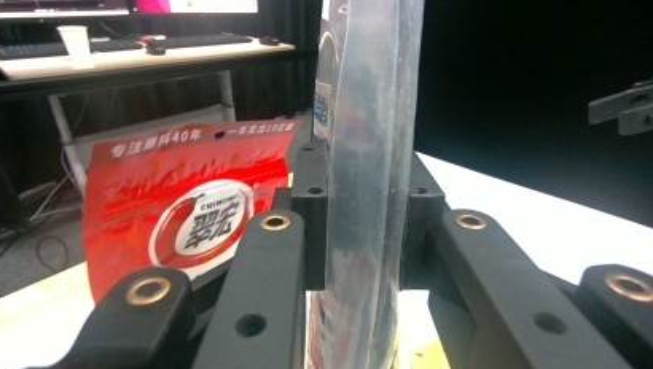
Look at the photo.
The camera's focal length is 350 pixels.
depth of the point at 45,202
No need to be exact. 1636 millimetres
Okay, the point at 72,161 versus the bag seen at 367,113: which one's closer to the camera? The bag seen at 367,113
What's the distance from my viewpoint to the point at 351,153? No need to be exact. 75 millimetres
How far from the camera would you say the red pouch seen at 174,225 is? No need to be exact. 211 millimetres
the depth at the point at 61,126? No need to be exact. 1374 millimetres
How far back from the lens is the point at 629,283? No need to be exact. 61 millimetres
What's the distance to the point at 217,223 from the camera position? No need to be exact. 243 millimetres
